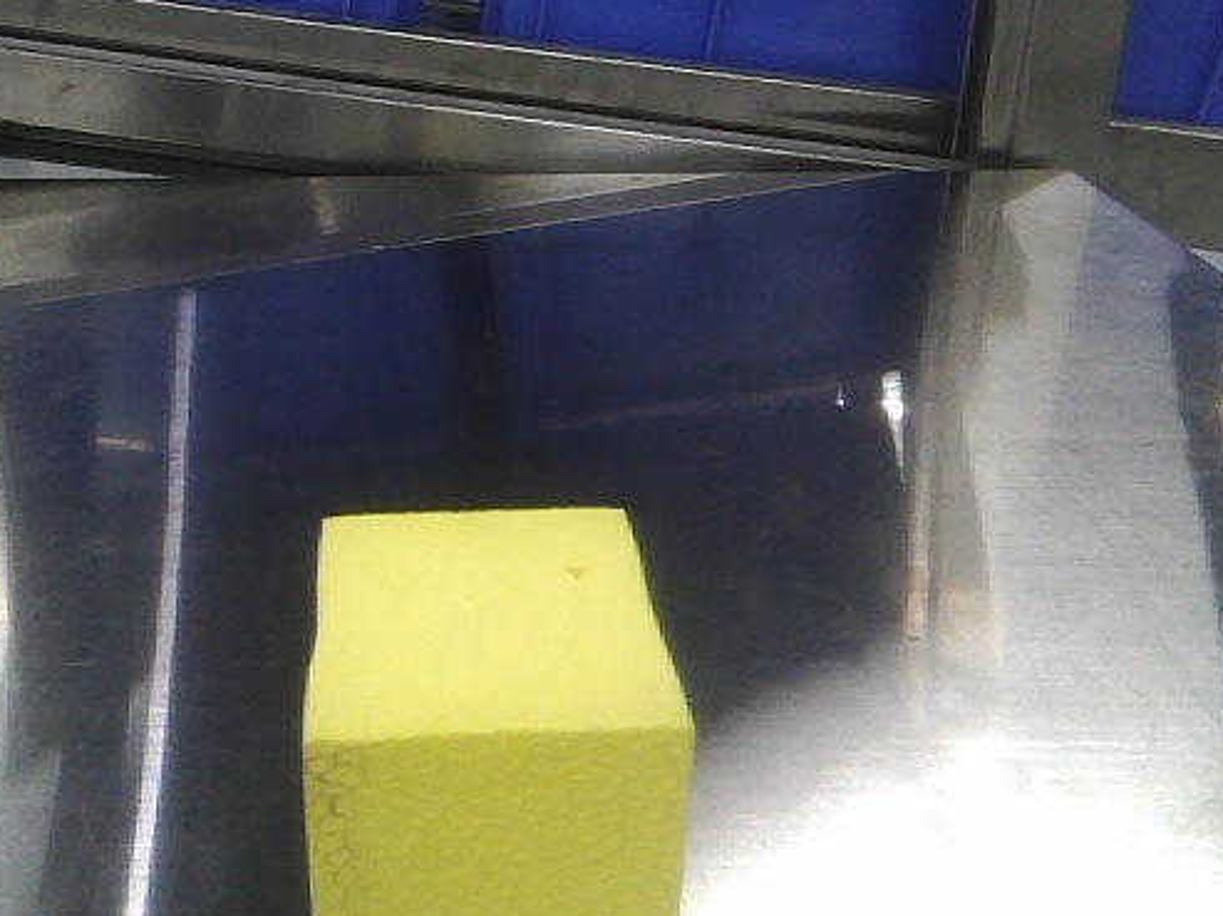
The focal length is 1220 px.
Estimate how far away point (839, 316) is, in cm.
77.0
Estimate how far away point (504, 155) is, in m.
0.666
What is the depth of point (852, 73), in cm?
71.7
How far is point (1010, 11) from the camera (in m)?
0.629
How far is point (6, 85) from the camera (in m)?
0.656
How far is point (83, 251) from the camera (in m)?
0.689
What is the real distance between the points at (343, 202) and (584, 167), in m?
0.134
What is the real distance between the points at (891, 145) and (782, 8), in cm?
10.1
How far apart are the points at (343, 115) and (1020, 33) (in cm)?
35.5
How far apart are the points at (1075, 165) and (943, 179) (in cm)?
6.9
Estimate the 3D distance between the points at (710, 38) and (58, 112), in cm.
37.0
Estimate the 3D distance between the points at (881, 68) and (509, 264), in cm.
24.8
